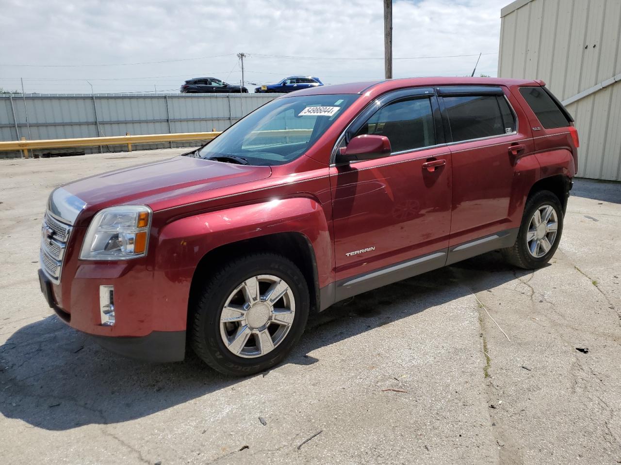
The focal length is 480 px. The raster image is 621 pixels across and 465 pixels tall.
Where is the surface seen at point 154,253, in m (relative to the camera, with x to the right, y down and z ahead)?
(-0.83, 0.11, 2.55)

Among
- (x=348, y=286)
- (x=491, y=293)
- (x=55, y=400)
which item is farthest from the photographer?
(x=491, y=293)

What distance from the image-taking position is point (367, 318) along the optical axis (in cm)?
387

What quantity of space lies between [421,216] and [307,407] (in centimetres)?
171

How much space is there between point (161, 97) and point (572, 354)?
28.1 metres

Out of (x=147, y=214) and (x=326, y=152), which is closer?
(x=147, y=214)

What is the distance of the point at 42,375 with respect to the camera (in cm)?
310

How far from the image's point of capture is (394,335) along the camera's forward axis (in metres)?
3.55

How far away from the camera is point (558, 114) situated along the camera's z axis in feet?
15.8

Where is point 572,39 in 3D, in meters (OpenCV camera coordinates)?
(5.97, -4.40, 10.94)

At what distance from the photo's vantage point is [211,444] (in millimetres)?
2422

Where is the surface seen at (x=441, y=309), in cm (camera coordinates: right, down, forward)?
(109, 64, 401)

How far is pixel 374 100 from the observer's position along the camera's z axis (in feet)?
11.5

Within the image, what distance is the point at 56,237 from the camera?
2.83 metres

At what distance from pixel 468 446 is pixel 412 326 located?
138 cm

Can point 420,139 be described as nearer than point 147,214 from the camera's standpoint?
No

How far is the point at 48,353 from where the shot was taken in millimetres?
3375

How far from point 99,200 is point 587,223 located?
660 cm

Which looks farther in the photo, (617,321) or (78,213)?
(617,321)

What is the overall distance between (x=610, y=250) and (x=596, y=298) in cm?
172

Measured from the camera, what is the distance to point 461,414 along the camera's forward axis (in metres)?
2.61

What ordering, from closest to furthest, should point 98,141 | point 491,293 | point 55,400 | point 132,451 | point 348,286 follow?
point 132,451 < point 55,400 < point 348,286 < point 491,293 < point 98,141

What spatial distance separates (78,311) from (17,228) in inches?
211
